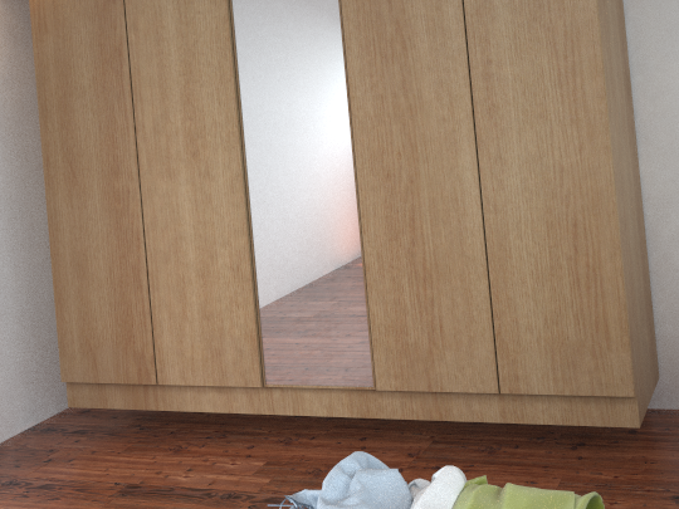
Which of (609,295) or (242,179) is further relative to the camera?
(242,179)

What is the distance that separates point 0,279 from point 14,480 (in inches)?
32.7

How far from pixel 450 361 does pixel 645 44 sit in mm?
1341

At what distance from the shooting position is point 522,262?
3652mm

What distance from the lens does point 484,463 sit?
12.5ft

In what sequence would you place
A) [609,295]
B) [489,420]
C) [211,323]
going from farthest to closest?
1. [211,323]
2. [489,420]
3. [609,295]

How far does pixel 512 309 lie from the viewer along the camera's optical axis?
3.70 meters

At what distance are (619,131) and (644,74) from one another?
436 mm

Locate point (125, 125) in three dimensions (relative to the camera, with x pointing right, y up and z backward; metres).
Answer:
(-0.81, 0.49, -4.15)

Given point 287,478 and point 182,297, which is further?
point 182,297

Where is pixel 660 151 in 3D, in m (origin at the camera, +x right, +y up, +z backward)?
(1.17, 0.37, -3.99)

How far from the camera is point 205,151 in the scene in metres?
4.03

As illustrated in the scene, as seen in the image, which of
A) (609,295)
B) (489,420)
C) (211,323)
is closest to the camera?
(609,295)

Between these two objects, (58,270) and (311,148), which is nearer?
(311,148)

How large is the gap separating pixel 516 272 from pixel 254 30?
125 cm

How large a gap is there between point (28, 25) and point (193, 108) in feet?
3.59

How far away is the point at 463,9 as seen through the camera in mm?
3567

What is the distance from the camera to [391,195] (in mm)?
3785

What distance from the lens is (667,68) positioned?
12.9 ft

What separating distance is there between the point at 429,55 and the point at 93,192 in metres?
1.45

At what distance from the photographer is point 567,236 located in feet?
11.7

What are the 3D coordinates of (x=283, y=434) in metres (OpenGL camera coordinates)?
(-0.21, -0.66, -4.32)

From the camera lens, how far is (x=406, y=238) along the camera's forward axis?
3.79 metres
